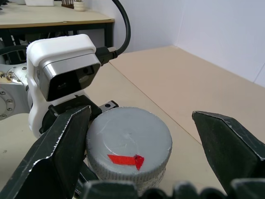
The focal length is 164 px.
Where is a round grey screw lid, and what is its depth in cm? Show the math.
Pixel: (128, 146)
Endpoints: (87, 131), (167, 161)
Span in the image = √((167 − 87)² + (161 − 131)²) = 85 px
Real span ≈ 4.5 cm
Depth = focal length × real span / span in the image = 164 × 4.5 / 85 = 8.7 cm
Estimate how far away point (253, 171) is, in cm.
5.8
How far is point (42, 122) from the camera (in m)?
0.155
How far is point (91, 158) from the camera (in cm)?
8.1
